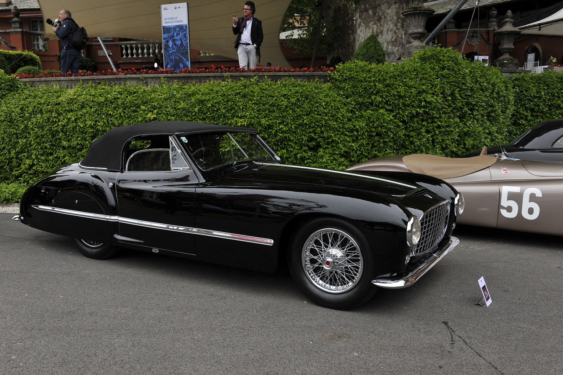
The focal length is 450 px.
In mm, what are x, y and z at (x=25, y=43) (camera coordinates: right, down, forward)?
(-15972, -8988, 28141)

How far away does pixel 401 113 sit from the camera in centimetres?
742

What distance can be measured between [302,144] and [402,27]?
25.4ft

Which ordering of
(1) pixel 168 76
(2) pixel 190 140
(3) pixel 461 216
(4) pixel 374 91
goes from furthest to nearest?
(1) pixel 168 76 → (4) pixel 374 91 → (3) pixel 461 216 → (2) pixel 190 140

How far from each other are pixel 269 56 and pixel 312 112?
1283cm

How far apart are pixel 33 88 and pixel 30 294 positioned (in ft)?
18.4

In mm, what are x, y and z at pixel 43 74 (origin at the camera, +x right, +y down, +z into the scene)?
(-6836, -3242, 12914)

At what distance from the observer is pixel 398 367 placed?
2709 mm

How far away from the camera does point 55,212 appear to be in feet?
15.4

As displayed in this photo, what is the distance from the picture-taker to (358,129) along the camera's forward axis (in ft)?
24.2

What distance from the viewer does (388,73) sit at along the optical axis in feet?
24.8

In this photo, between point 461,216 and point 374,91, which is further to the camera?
point 374,91

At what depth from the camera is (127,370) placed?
269 centimetres

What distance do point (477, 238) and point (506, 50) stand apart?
1186 cm

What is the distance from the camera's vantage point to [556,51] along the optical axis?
24.6 meters

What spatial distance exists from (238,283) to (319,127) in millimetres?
3815

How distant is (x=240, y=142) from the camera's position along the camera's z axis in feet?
15.5

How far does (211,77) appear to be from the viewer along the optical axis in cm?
882

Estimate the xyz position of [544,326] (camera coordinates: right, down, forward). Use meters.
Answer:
(1.88, 1.00, 3.22)

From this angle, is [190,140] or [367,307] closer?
[367,307]

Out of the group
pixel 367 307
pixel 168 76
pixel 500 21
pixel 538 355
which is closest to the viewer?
pixel 538 355

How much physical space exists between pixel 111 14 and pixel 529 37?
2158 cm

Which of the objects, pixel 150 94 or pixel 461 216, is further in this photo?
pixel 150 94
